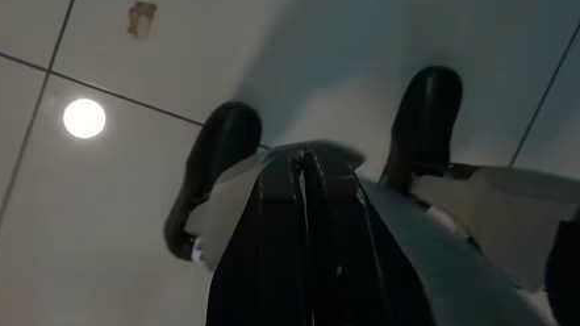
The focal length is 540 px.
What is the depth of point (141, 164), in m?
0.630
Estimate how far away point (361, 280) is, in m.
0.069
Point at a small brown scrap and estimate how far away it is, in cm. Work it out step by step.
Location: (141, 17)
Edges: (133, 37), (145, 1)
Apparent size = √((145 - 133)² + (37 - 1)²) = 38 px
True size ≈ 4.2 cm
Depth = focal length × true size / apparent size = 540 × 4.2 / 38 = 59.7 cm
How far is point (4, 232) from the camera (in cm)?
61.7
